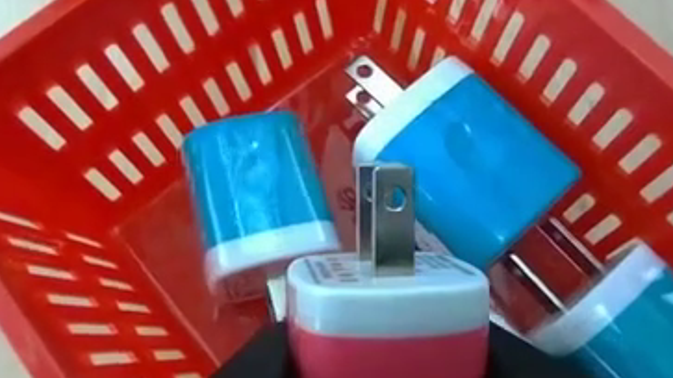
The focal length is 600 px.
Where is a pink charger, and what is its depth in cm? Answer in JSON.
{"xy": [390, 306], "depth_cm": 8.1}
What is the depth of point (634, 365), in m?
0.107
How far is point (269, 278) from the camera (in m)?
0.128
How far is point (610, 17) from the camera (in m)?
0.098
